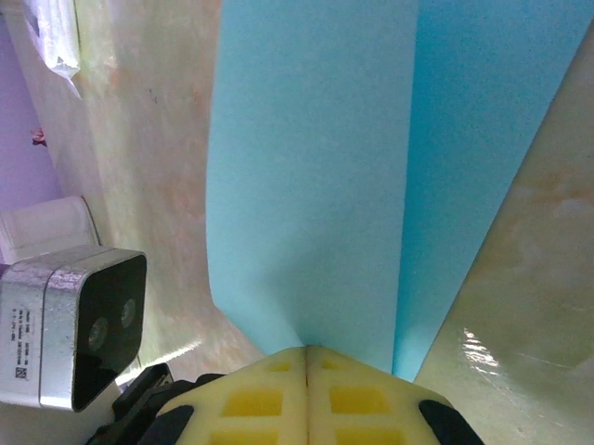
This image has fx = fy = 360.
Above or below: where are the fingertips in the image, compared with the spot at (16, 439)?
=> Above
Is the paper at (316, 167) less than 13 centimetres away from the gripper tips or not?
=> Yes
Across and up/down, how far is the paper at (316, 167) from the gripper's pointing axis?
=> Right: 0.3 centimetres and up: 4.4 centimetres
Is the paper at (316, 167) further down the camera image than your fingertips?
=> No
